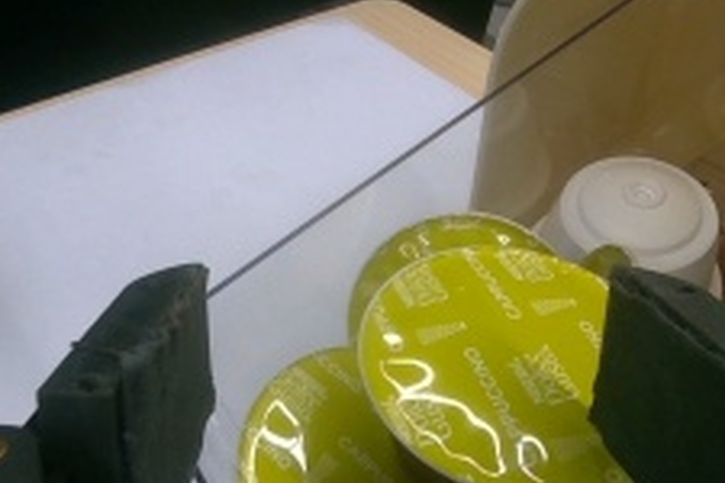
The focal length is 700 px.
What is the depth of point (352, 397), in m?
0.141
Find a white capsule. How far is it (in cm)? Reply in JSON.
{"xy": [633, 217], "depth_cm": 16.8}
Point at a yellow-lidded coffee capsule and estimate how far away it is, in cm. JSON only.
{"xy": [488, 368], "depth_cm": 11.4}
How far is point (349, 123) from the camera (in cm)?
43.3
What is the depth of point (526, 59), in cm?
16.2
